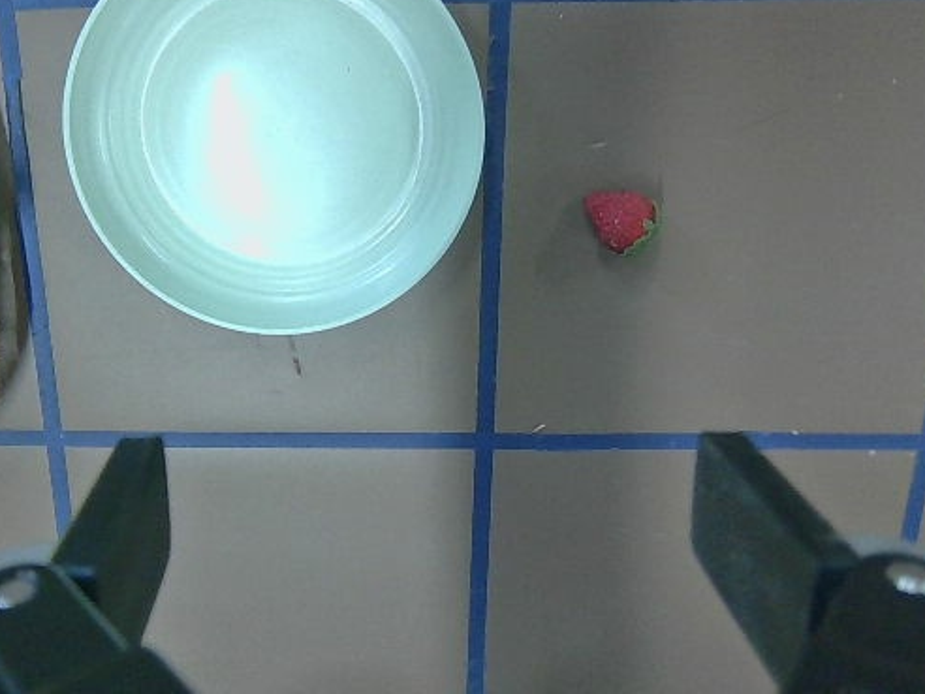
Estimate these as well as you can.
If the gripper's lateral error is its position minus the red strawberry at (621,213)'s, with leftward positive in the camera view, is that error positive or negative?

positive

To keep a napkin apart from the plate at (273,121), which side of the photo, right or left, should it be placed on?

right

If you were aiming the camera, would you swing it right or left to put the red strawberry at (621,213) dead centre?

right

